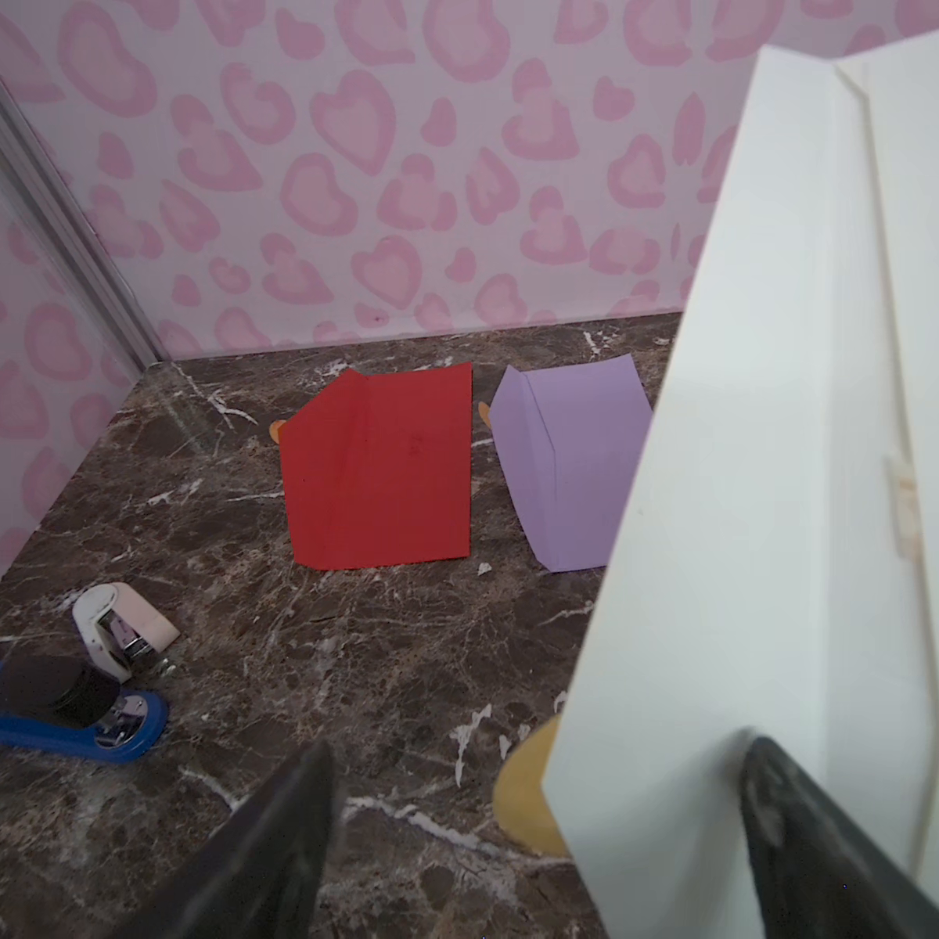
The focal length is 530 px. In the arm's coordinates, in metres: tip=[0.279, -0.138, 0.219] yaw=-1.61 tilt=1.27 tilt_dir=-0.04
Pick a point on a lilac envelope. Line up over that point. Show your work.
Lilac envelope: at (573, 415)
Where the gripper would land: (536, 935)
Gap right in the picture ~ 0.035 m
Gap up in the picture ~ 0.332 m
Picture right, in the arm's axes = (cos(yaw), sin(yaw)) = (cos(-1.61), sin(-1.61)) = (-0.039, -0.999)
Picture up, in the arm's axes = (-sin(yaw), cos(yaw)) = (0.999, -0.039)
Move = gap right * picture right + gap up * picture up = 0.035 * (-0.039, -0.999) + 0.332 * (0.999, -0.039) = (0.330, -0.048) m
Goal = tip + move = (0.279, -0.138) + (0.330, -0.048) = (0.609, -0.186) m
Distance to move = sqrt(0.330**2 + (-0.048)**2) = 0.333 m
Lined up before moving (within 0.02 m)? 0.333 >= 0.02, so no
